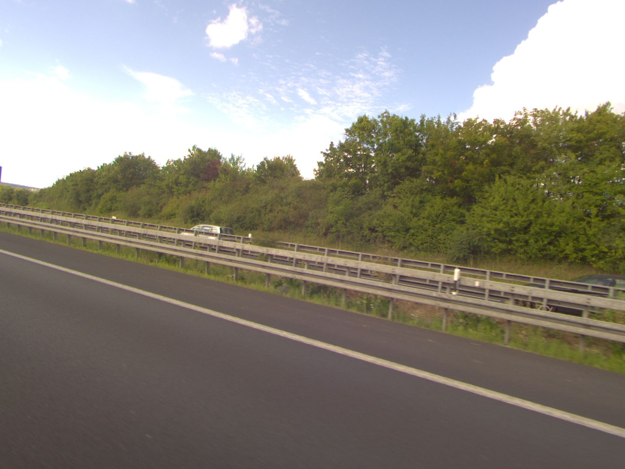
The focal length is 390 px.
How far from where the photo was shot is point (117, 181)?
6993cm

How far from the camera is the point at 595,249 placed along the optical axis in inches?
968

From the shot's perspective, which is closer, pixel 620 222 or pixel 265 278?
pixel 265 278

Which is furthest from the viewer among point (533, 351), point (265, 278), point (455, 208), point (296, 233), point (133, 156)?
point (133, 156)

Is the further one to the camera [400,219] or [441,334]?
[400,219]

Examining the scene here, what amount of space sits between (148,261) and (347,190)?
77.8 ft

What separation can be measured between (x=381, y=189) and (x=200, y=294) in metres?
29.8

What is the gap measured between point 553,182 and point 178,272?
1050 inches

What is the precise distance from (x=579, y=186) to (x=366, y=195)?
1648 cm

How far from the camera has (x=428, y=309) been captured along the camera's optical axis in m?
11.2

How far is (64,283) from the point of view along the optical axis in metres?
8.19

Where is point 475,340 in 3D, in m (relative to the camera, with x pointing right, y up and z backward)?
(3.23, -2.03, -7.53)

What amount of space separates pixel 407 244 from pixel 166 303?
26.6 metres

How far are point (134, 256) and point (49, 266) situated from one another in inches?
217

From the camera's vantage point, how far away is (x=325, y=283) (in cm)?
1024

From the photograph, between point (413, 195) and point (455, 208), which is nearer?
point (455, 208)

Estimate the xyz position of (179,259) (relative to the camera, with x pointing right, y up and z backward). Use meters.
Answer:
(-5.54, -1.00, -16.21)

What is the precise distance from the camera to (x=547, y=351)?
24.9 feet

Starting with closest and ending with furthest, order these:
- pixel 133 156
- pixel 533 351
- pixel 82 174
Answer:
pixel 533 351 → pixel 133 156 → pixel 82 174

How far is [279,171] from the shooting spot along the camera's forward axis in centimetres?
4986

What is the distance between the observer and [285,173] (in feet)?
166

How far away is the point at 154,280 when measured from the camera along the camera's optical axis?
1032 cm

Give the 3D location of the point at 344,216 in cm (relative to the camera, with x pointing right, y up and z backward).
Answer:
(295, 160, -3537)
